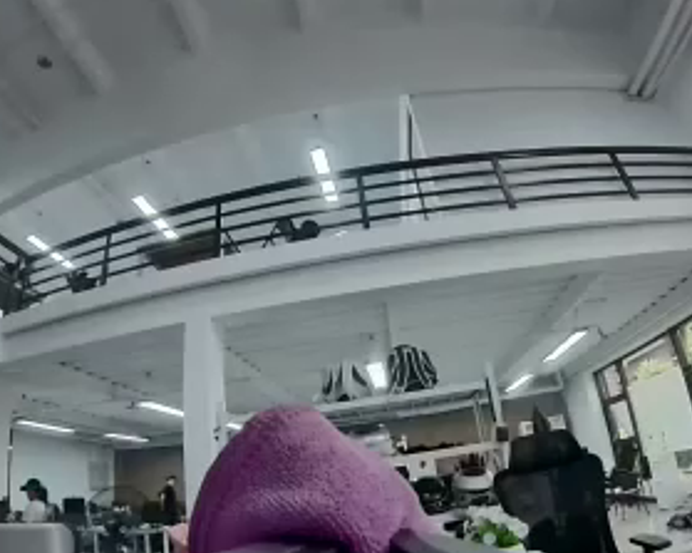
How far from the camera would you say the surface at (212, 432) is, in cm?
241.4 cm
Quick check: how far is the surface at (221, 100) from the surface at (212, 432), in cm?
364.2 cm
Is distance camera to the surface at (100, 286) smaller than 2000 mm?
nope
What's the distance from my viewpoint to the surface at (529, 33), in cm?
410.9 cm
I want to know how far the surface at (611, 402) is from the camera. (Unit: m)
4.693 m
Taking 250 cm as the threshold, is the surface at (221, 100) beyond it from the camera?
yep
